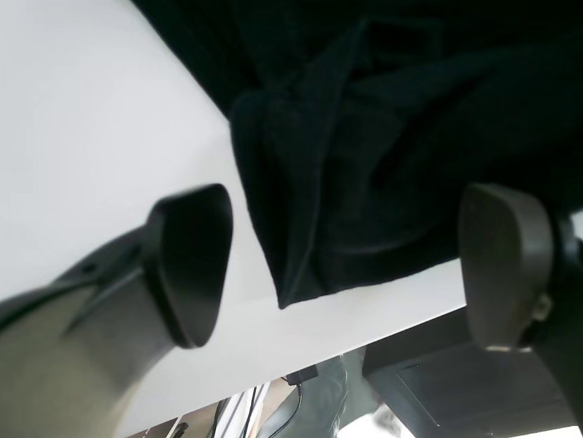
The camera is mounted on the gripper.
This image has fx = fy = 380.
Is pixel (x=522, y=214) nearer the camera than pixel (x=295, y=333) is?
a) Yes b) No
a)
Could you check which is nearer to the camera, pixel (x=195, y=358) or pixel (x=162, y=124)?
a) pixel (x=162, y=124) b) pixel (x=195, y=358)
a)
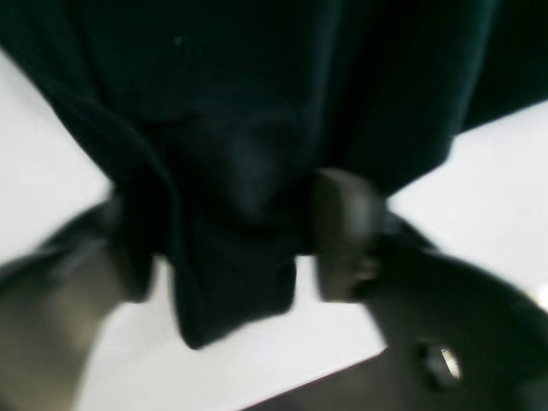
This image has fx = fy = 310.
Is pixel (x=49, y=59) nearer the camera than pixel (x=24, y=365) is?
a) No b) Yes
a)
